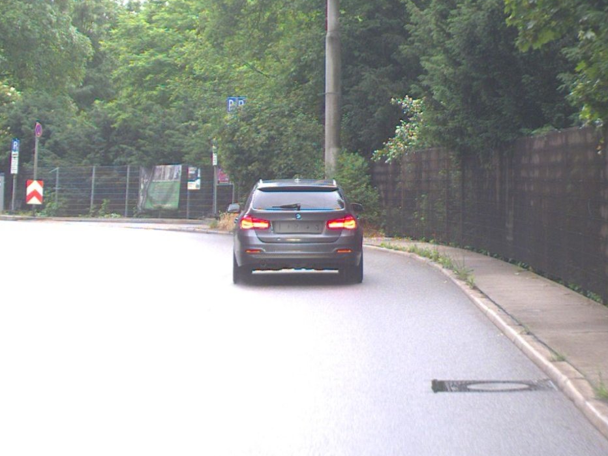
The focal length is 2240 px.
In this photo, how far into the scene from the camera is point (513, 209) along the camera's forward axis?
3680cm

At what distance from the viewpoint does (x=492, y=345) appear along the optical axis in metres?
19.6

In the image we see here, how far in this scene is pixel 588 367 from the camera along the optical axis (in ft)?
53.6

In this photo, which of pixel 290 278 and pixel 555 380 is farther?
pixel 290 278

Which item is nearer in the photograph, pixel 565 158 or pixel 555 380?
pixel 555 380

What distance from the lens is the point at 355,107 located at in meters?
53.2

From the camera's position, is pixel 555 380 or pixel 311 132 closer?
pixel 555 380

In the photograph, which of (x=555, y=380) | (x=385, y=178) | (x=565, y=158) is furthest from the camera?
(x=385, y=178)

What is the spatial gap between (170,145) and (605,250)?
2194 inches

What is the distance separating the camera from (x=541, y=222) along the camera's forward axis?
33.1 meters

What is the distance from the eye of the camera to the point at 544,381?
1628 centimetres

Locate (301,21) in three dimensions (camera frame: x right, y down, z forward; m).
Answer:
(-0.07, -5.88, 63.85)

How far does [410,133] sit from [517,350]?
3417 centimetres

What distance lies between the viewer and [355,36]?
53211mm

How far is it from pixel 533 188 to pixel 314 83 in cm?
2483

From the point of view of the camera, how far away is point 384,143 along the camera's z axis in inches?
2215

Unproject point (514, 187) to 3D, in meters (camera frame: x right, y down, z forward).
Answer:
(3.46, -0.66, 36.64)

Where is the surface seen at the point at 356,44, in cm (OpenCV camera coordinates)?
(126, -436, 5320)

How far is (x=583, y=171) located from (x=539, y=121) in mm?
5926

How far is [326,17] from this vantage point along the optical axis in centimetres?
6381

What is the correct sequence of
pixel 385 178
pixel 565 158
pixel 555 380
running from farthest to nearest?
pixel 385 178 → pixel 565 158 → pixel 555 380

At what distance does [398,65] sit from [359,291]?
27.9 meters

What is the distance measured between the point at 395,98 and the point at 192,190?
2646 centimetres
